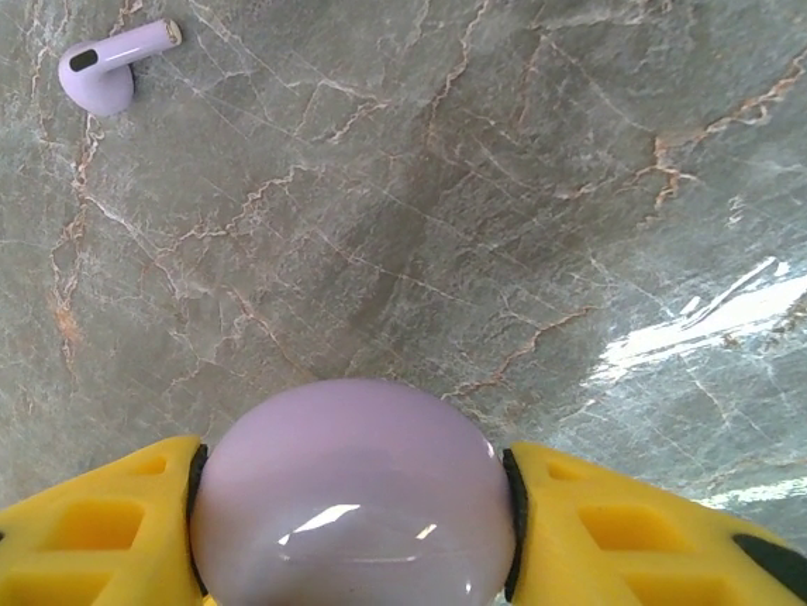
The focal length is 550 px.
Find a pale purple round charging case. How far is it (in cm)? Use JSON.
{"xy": [352, 492], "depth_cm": 7.0}
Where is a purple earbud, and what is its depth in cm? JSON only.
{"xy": [93, 71], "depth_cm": 11.9}
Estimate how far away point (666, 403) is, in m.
0.12
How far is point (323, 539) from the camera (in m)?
0.07
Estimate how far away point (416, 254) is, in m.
0.13
